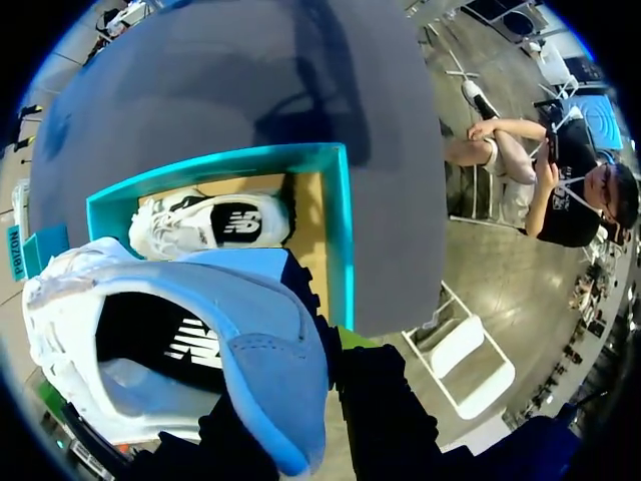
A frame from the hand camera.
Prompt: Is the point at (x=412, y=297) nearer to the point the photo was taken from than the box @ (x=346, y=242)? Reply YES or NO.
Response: NO

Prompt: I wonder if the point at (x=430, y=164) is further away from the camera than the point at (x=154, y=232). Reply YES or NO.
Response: YES

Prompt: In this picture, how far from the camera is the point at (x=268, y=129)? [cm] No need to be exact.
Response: About 30 cm from the camera.

